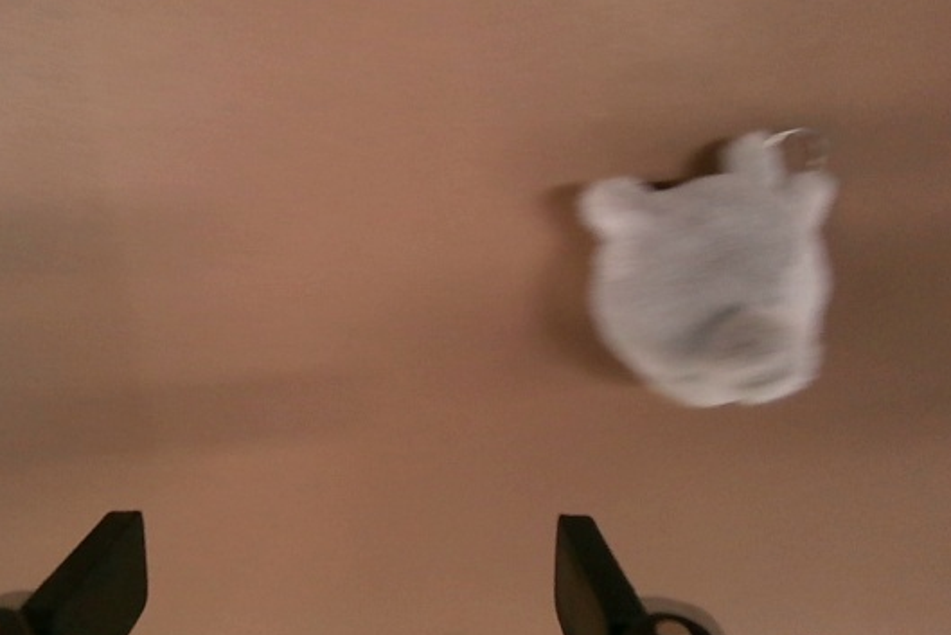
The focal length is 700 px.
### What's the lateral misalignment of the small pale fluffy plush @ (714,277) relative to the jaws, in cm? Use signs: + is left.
-13.2

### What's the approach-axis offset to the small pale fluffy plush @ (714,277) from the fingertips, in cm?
10.6

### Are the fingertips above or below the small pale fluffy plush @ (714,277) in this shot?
below

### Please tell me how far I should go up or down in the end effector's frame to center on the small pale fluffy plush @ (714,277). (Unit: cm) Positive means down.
-5.8

